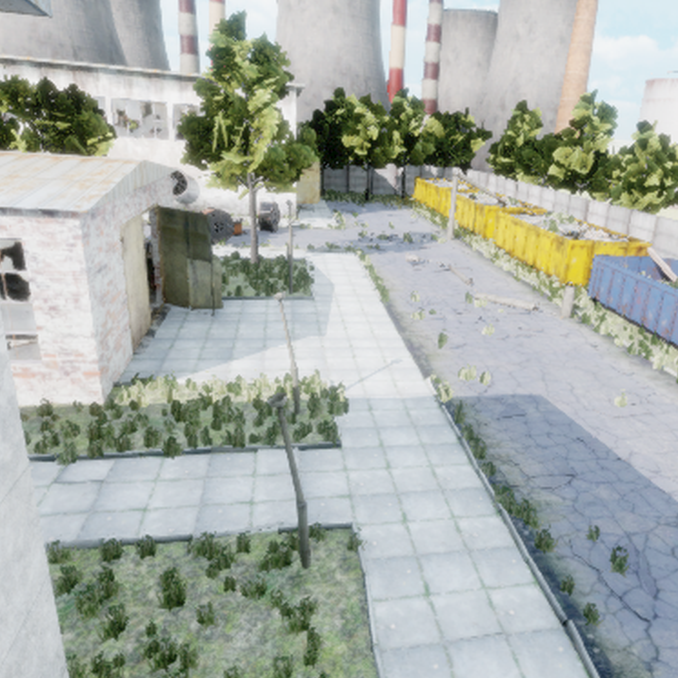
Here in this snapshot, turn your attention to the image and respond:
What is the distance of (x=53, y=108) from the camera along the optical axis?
29.5 meters

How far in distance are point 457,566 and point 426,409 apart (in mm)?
6361

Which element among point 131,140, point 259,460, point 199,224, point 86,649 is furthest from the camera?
point 131,140

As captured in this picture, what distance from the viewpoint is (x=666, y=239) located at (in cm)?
3229

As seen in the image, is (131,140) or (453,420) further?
(131,140)

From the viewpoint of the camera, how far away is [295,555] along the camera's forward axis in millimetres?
10648

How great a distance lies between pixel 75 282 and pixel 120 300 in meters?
3.00

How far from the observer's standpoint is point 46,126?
3228cm

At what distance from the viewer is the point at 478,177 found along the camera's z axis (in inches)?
2591

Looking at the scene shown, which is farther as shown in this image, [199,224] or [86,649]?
[199,224]

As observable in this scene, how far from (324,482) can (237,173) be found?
20595 millimetres

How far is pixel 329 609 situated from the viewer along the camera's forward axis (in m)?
9.40

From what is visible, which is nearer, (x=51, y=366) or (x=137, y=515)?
(x=137, y=515)

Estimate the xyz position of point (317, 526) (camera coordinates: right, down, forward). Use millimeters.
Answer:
(-346, 3605, 11241)

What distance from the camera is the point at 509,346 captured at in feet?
70.3

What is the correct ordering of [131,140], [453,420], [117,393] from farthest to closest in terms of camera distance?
1. [131,140]
2. [117,393]
3. [453,420]

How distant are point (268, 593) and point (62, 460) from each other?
20.4 feet

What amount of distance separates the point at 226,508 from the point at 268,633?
341 centimetres

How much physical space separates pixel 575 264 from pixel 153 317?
69.5ft

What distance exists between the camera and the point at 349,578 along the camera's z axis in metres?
10.0

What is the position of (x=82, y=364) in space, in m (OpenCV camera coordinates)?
(-6.40, 0.69, 16.05)

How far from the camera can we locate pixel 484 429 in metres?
15.2

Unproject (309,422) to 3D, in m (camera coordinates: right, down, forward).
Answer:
(-0.63, 2.13, 14.86)
